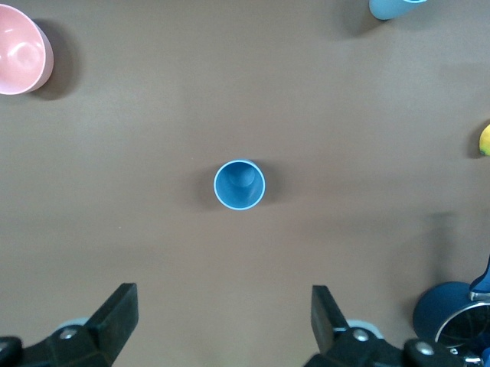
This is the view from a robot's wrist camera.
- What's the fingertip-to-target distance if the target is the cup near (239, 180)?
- Estimated at 15.7 in.
